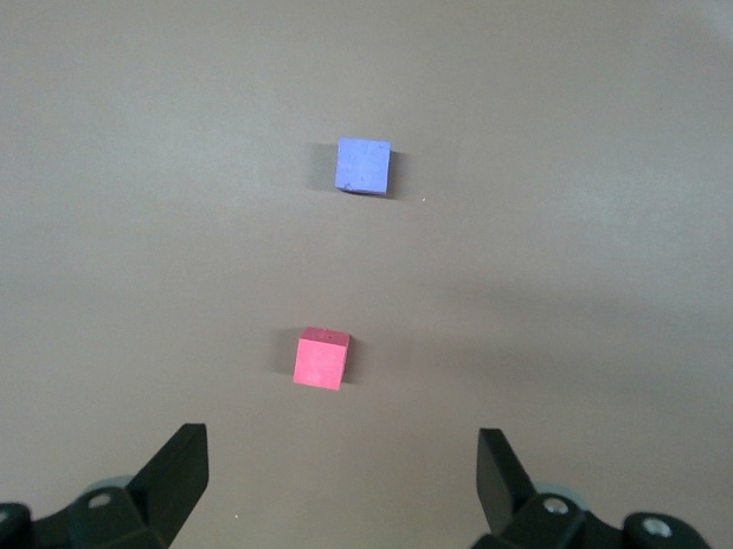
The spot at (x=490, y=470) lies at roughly 133 millimeters from the camera.
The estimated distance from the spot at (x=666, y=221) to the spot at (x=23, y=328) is 889 millimeters.
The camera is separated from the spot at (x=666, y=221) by 596 millimeters.
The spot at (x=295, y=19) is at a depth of 582 millimeters.
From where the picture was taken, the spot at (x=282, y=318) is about 629 millimeters away.
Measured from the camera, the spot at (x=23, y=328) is 643 millimeters away.
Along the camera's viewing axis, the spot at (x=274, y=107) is 596 millimeters out.
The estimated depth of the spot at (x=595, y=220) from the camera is 599 millimeters.
